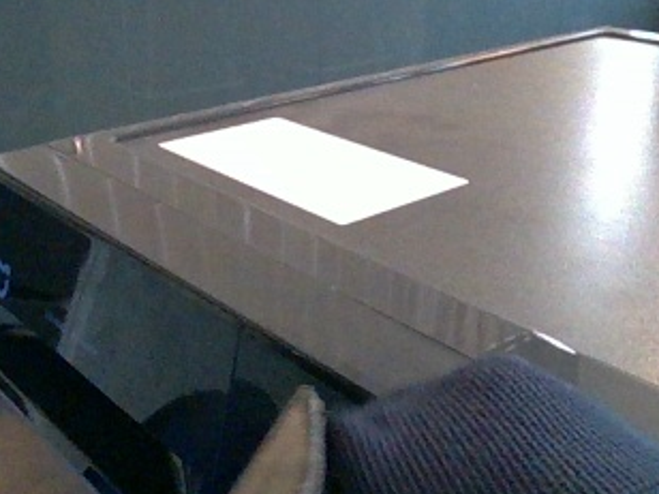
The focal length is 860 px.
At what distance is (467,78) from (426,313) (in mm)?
318

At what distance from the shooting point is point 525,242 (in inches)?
11.83

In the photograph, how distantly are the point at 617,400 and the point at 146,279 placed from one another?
14.7 centimetres

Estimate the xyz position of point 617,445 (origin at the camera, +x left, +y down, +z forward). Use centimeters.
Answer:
(-2.7, 1.9, 8.1)

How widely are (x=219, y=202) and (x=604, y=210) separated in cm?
14.8

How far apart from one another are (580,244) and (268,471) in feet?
0.790

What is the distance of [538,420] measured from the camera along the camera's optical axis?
0.084 meters

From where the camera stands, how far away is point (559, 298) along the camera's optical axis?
10.30 inches

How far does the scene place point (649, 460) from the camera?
0.260 ft

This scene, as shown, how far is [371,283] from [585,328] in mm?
64

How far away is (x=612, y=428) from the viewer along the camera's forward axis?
0.084 m

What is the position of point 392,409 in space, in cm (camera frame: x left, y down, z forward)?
(-0.7, 1.7, 9.0)

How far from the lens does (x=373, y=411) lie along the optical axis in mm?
91

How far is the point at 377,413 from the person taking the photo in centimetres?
9.0

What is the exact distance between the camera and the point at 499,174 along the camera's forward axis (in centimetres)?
36.7

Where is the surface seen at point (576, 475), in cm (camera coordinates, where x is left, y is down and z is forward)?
(-2.2, 2.0, 7.7)

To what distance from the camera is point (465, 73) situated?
545 mm
